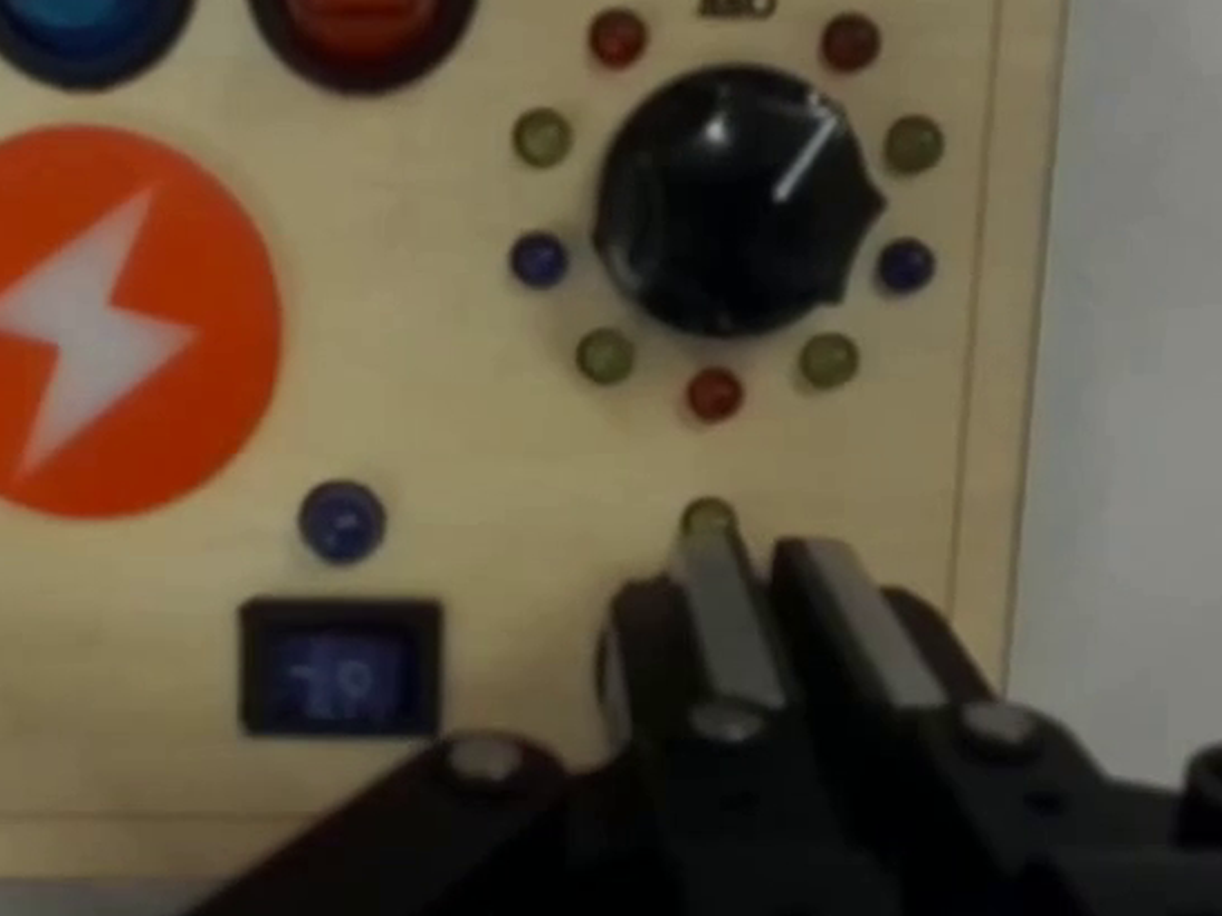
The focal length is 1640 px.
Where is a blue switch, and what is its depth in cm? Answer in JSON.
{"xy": [345, 666], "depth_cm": 17.1}
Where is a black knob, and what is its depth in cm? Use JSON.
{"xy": [738, 197], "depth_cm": 15.2}
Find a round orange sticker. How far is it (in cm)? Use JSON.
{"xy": [88, 322], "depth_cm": 16.5}
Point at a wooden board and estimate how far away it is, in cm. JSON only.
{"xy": [416, 363], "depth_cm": 16.6}
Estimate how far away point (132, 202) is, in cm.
16.3
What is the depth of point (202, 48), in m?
0.161
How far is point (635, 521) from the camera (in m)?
0.169
